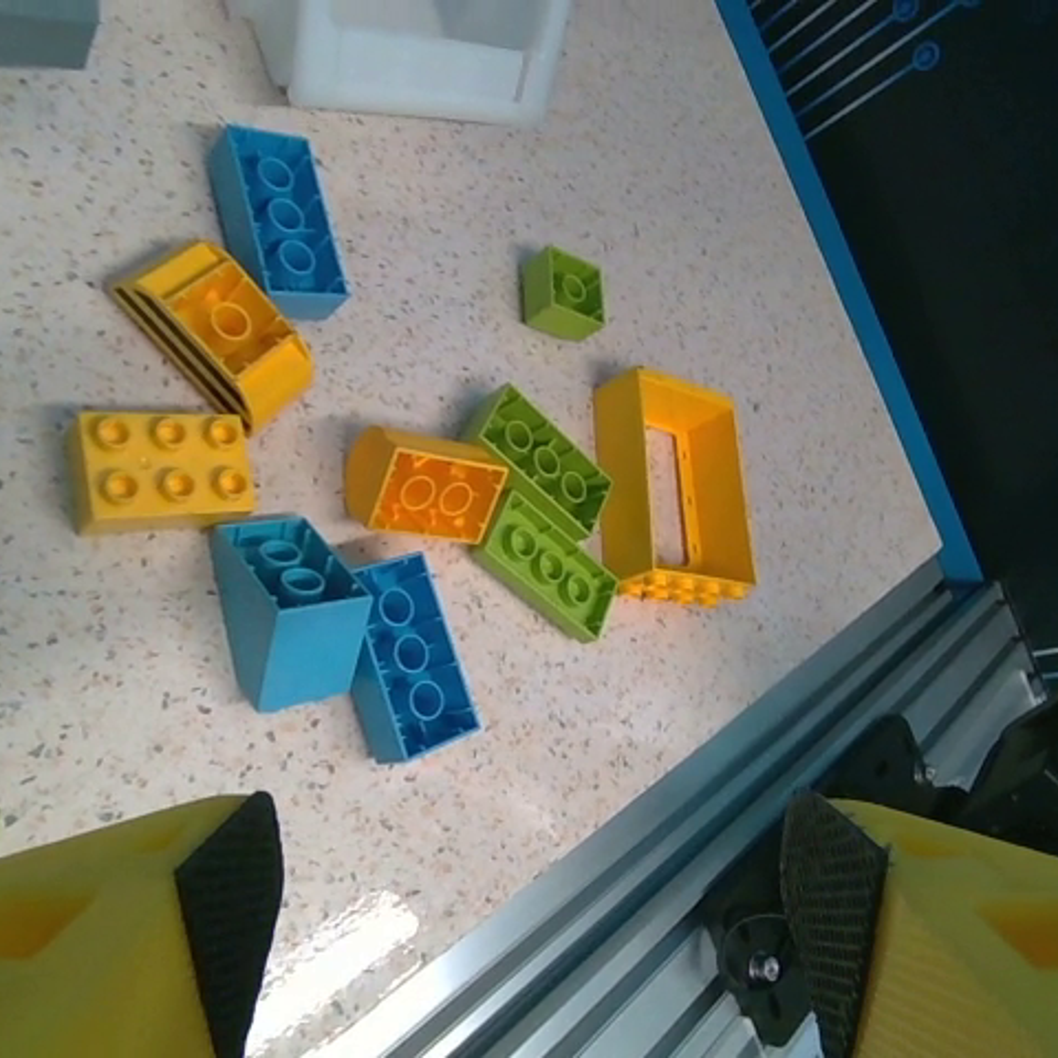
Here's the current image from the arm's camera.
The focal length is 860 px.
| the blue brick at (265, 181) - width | 3.7 centimeters |
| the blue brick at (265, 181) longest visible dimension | 6.8 centimeters |
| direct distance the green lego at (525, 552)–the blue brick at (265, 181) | 16.5 centimeters |
